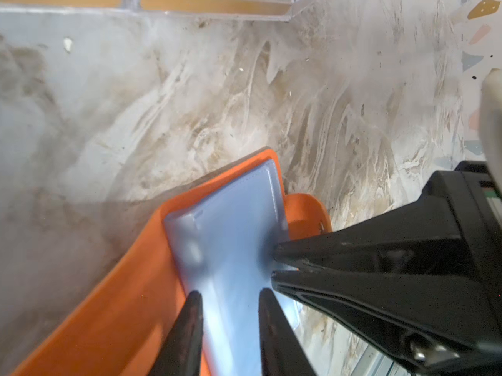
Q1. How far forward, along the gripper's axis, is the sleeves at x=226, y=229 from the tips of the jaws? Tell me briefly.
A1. The gripper's remaining advance to be level with the sleeves at x=226, y=229 is 3.1 cm.

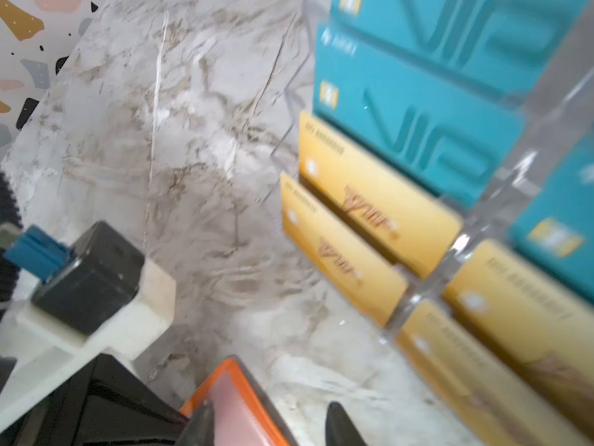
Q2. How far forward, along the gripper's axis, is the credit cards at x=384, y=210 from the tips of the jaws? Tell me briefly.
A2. The gripper's remaining advance to be level with the credit cards at x=384, y=210 is 6.2 cm.

